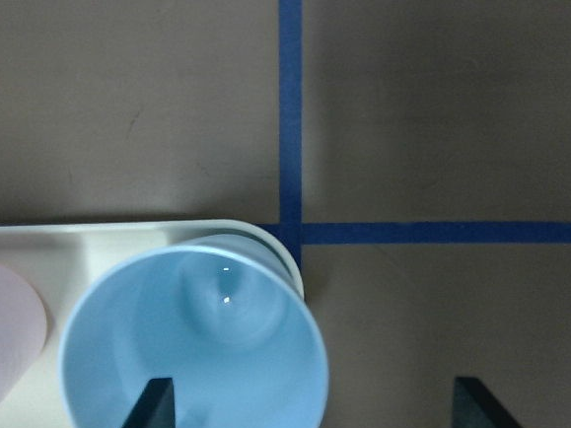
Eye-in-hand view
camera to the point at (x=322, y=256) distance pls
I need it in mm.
211 millimetres
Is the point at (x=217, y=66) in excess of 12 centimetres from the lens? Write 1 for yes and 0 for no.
1
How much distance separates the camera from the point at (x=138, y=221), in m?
0.210 metres
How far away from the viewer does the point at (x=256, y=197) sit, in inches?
8.2 inches
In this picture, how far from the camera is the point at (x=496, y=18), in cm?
19.7 centimetres
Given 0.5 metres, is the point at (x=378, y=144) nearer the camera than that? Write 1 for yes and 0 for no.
1
